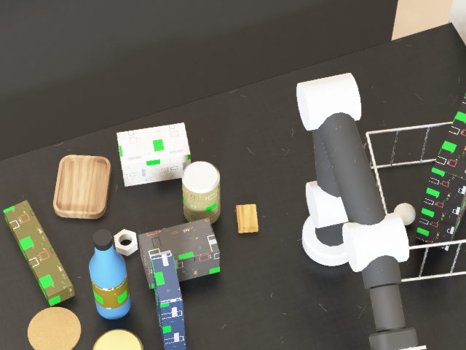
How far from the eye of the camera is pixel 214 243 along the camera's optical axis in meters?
2.188

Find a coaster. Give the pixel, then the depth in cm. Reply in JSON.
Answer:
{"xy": [54, 329], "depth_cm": 218.0}

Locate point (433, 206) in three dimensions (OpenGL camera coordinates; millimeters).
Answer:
(342, -54, -2176)

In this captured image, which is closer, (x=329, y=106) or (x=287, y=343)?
(x=329, y=106)

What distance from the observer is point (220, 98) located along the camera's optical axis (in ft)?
8.035

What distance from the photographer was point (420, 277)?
2230mm

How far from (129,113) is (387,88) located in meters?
0.641

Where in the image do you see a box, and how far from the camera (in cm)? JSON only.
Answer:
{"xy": [38, 253], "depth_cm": 221.9}

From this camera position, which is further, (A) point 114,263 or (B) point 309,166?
(B) point 309,166

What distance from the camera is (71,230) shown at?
229.1cm

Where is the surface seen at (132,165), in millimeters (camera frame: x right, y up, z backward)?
(-181, 16, -2287)

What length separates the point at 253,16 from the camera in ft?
8.876

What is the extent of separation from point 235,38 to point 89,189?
0.586 metres

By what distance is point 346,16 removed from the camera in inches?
111.37

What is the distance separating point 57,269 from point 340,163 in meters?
0.538

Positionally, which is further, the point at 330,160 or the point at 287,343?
the point at 287,343

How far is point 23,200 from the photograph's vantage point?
2324mm

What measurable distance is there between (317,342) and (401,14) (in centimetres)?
157.6

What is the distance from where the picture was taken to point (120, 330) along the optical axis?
2145 mm
